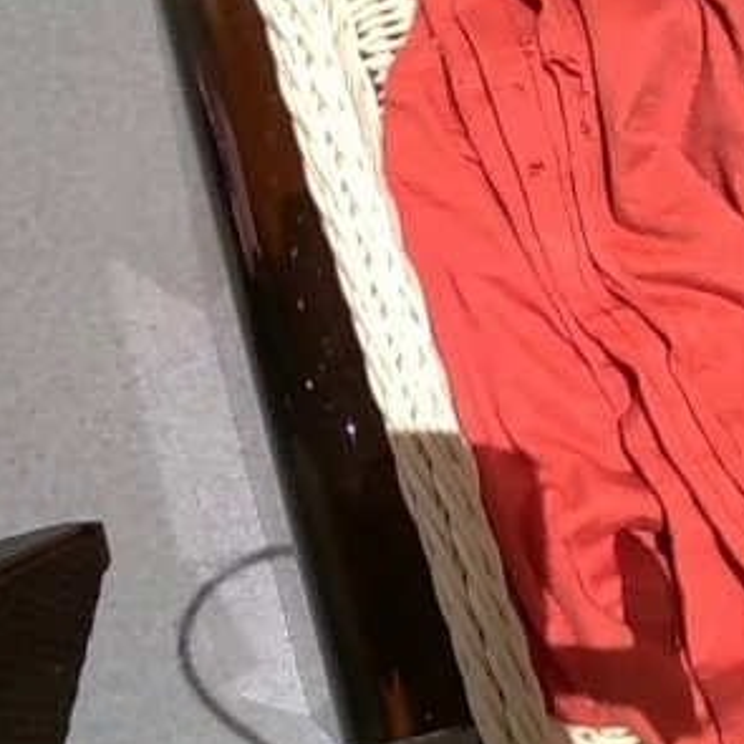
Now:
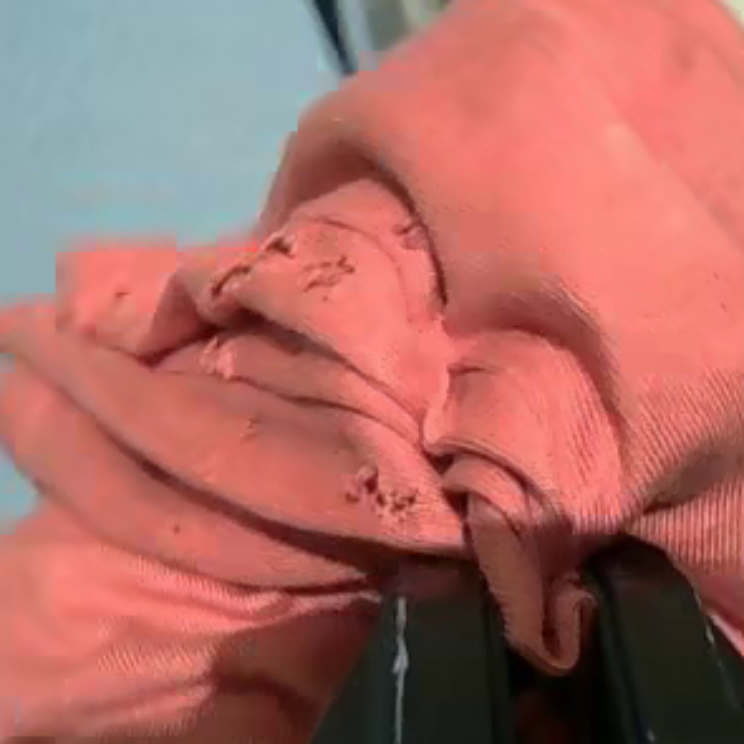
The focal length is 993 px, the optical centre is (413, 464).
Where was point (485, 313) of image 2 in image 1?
out of view
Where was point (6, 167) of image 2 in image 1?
out of view
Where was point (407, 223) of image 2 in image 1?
out of view
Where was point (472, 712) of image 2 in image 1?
on the gripper
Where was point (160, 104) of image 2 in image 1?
out of view
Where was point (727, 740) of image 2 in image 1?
on the gripper
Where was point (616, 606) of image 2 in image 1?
on the gripper
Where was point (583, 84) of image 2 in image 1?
out of view
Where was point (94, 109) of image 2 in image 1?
out of view
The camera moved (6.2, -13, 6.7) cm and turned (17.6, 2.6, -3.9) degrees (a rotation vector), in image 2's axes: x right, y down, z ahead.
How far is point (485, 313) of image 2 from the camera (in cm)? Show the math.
Same point in image 1: out of view, so can't triangulate
Depth ≈ 11.1 cm
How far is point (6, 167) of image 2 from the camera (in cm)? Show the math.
Same point in image 1: out of view, so can't triangulate
Depth ≈ 82.9 cm
